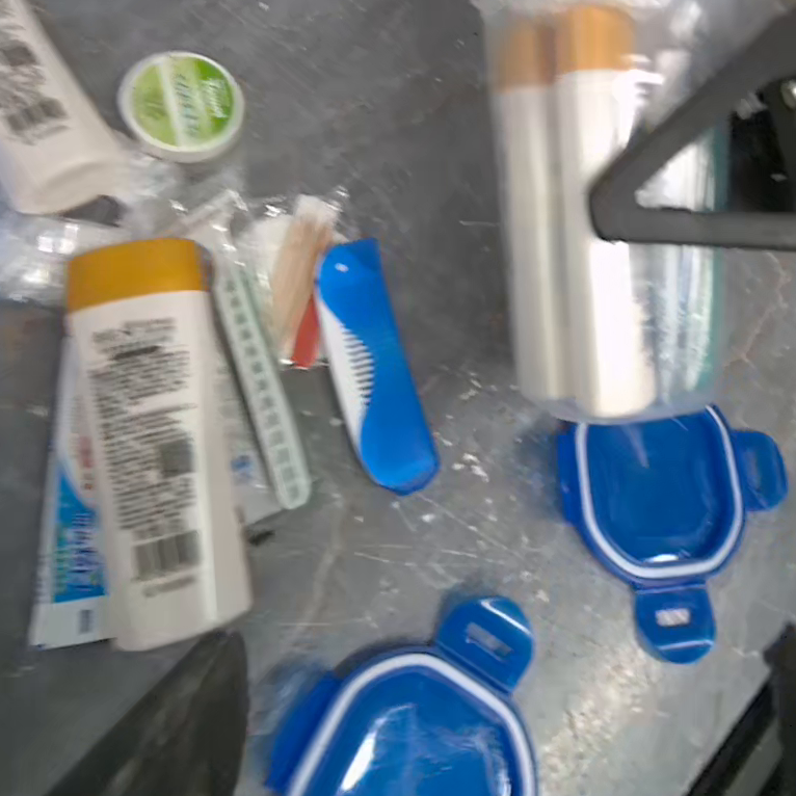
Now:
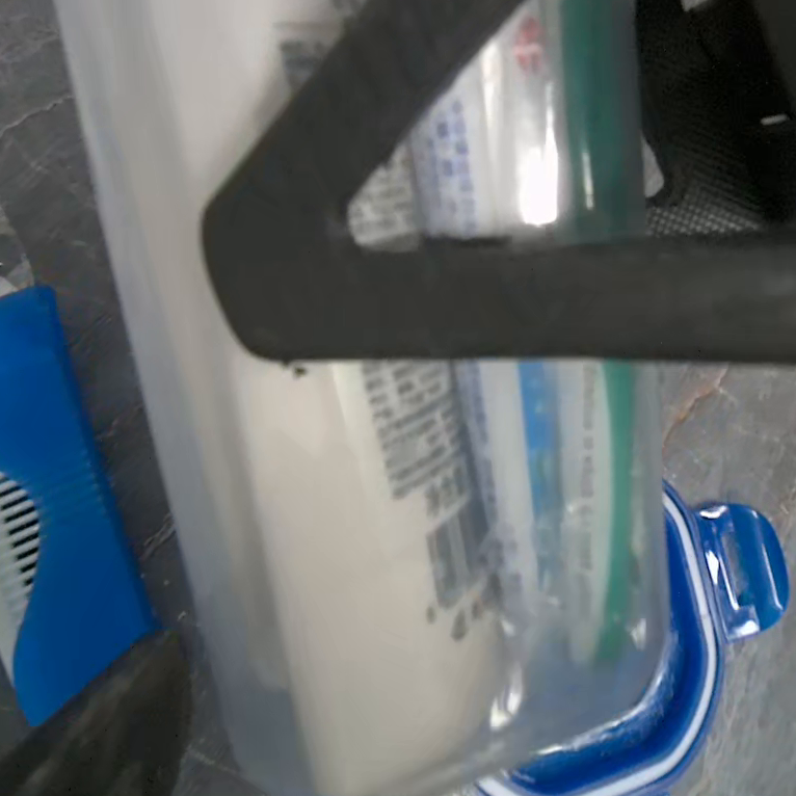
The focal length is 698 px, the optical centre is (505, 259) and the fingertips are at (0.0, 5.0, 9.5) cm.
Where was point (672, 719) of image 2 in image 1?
[716, 533]
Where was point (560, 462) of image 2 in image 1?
[690, 299]
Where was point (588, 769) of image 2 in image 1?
[660, 554]
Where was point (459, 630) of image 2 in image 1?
[647, 363]
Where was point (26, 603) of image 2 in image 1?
[365, 406]
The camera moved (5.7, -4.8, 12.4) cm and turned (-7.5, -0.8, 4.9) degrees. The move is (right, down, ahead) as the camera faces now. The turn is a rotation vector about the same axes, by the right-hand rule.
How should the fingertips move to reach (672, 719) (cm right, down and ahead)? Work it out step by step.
Match in image 1: (716, 533)
Lens distortion: small
Corrected for the turn = (716, 533) rotated by (7.5, 0.8, -4.9) degrees = (736, 415)
Shift in y = 415 - 719 = -304 px
Pixels from centre = 415 - 259 = 156 px
Depth = (focal length * move down - pixels from centre * move ahead) / shift = (698 * (-4.8) - 156 * 12.4) / (-304) = (-3350.4 - 1934.4) / (-304) = -5284.8 / (-304) = 17.4 cm
Right of the camera ~ 4.2 cm
Down from the camera ~ 10.7 cm
Offset = (right, down, depth) - fingertips = (4.2, 10.7, 17.4) - (0.0, 5.0, 9.5) = (4.2, 5.7, 7.9) cm
If I closed now, would that point be between the fingertips? no
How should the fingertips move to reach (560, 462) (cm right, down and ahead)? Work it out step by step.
Match in image 1: (690, 299)
Lens distortion: small
Corrected for the turn = (690, 299) rotated by (7.5, 0.8, -4.9) degrees = (700, 191)
Shift in y = 191 - 462 = -271 px
Pixels from centre = 191 - 259 = -68 px
Depth = (focal length * move down - pixels from centre * move ahead) / shift = (698 * (-4.8) - (-68) * 12.4) / (-271) = (-3350.4 - (-843.2)) / (-271) = -2507.2 / (-271) = 9.3 cm
Right of the camera ~ 0.7 cm
Down from the camera ~ 2.5 cm
Offset = (right, down, depth) - fingertips = (0.7, 2.5, 9.3) - (0.0, 5.0, 9.5) = (0.7, -2.5, -0.2) cm
If I closed now, would that point be between the fingertips? no
